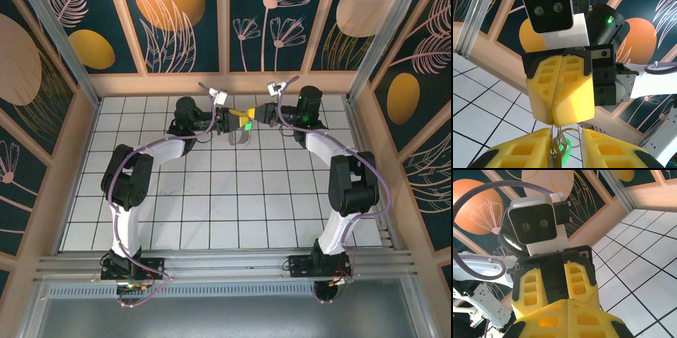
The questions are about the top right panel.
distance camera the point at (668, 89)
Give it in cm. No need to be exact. Roughly 26cm from the viewpoint.
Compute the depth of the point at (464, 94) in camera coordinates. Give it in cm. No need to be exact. Roughly 40cm.
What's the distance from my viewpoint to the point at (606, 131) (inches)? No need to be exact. Around 30in.
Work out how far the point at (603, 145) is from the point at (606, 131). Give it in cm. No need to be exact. 77cm
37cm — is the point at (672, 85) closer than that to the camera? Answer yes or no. yes
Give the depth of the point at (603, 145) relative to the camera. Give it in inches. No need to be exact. Close to 3in.
